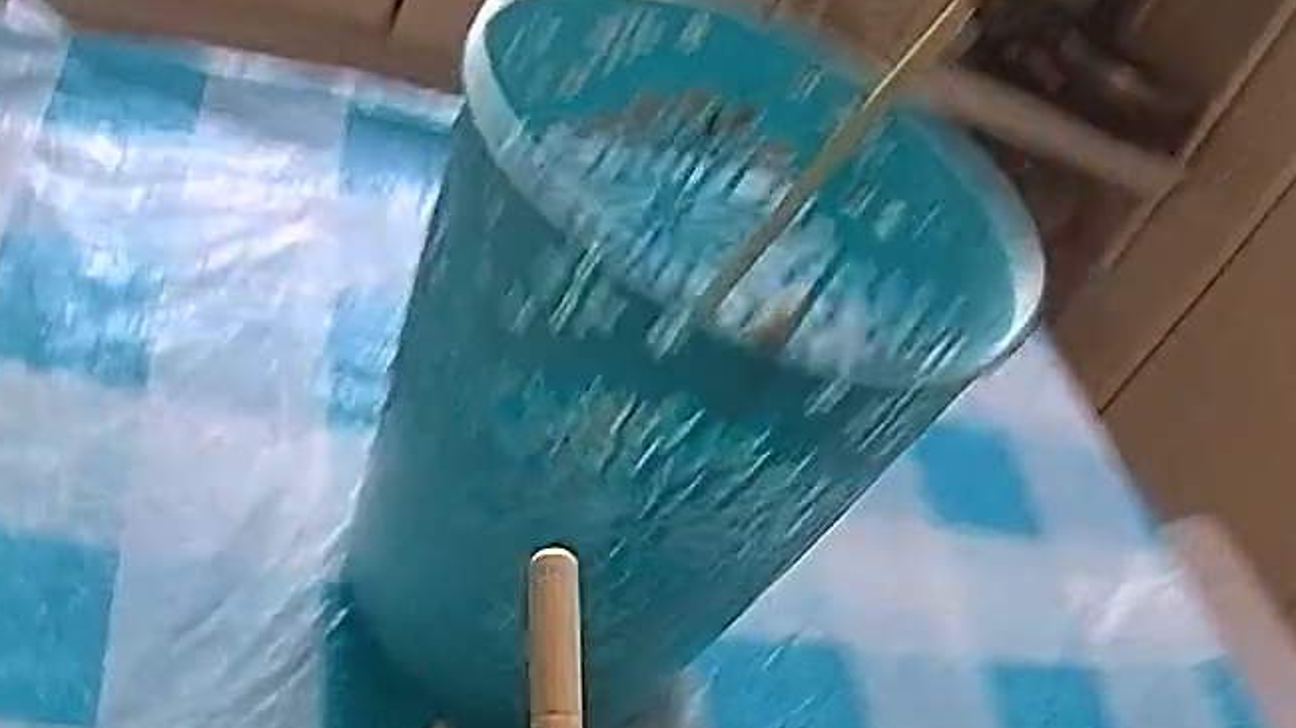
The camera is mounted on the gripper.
1. Let's figure out how wide the teal cut-out basket at 641,114 is. (in cm)
around 10.5 cm
2. What is the real-world size of the teal cut-out basket at 641,114 at its longest, in cm?
around 18.5 cm
